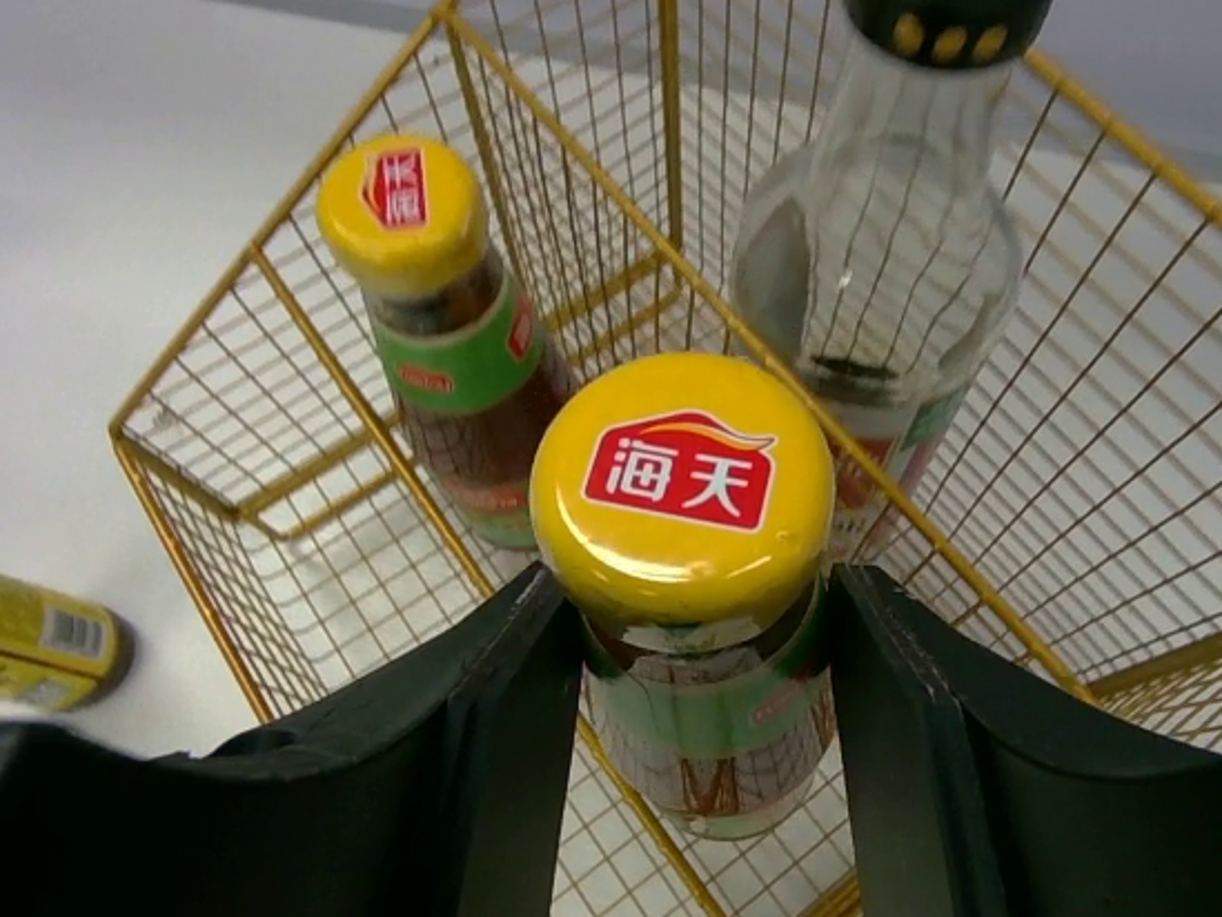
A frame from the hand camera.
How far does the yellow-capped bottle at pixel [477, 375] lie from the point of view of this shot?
21 centimetres.
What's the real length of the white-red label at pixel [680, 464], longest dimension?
2 centimetres.
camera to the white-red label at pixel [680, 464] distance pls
9 centimetres.
